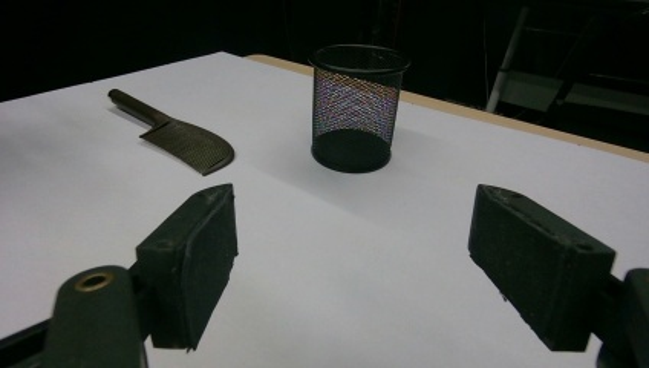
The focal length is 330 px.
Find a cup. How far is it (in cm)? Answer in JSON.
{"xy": [358, 71], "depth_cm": 26.1}
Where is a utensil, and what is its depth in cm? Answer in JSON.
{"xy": [190, 141], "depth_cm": 34.3}
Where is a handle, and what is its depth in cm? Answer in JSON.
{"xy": [127, 103], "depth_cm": 38.9}
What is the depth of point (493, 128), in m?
0.41
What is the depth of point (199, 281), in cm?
7.3
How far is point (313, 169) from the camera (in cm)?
32.2
